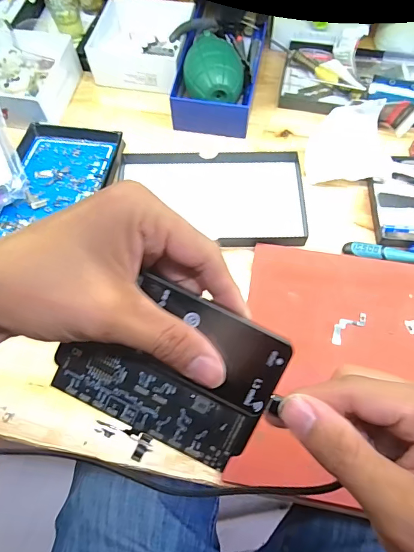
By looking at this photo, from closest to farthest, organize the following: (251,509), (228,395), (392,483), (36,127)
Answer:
(392,483) < (228,395) < (36,127) < (251,509)

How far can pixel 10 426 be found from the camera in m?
0.298

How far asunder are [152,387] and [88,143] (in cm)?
30.2

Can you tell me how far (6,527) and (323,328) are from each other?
3.035 feet

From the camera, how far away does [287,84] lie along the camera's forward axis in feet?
1.454

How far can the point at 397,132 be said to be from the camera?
40.7cm

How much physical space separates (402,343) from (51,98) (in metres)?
0.405

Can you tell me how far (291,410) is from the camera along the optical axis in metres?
0.185

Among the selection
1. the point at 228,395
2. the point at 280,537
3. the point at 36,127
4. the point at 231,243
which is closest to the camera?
the point at 228,395

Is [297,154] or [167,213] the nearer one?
[167,213]

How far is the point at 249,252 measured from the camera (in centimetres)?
35.5

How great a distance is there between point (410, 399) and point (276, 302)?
16.7 centimetres

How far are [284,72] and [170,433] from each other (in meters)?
0.407

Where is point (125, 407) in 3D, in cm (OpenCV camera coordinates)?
(-4.2, 6.7, 20.1)

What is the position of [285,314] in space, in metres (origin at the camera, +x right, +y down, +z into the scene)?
(0.066, 0.032, 0.328)

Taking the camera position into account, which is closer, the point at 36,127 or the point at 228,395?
the point at 228,395

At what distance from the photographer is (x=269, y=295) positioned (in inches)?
13.17

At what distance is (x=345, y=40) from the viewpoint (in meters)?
0.420

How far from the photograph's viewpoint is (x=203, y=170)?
15.37 inches

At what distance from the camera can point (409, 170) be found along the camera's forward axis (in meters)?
0.379

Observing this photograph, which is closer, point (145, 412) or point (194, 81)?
point (145, 412)

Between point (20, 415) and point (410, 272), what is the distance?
1.119 ft

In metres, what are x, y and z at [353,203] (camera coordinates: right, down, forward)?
(0.141, -0.070, 0.377)
